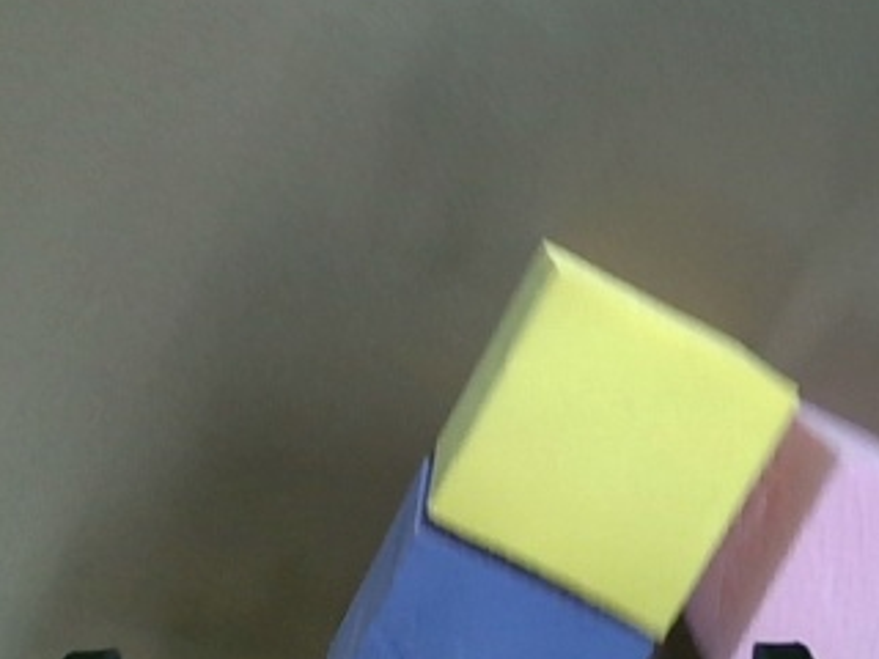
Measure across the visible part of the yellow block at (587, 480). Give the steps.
Real size ≈ 6.4 cm
Edges: (538, 572), (677, 313)
Size in the image = √((677 - 538)² + (572 - 313)²) = 294 px
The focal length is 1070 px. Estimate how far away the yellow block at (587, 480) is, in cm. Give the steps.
Depth = focal length × real size / size in the image = 1070 × 6.4 / 294 = 23.3 cm
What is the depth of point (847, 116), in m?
0.282
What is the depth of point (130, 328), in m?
0.284
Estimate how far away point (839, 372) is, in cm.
29.0
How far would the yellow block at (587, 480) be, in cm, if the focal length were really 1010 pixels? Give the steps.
Depth = focal length × real size / size in the image = 1010 × 6.4 / 294 = 22.0 cm
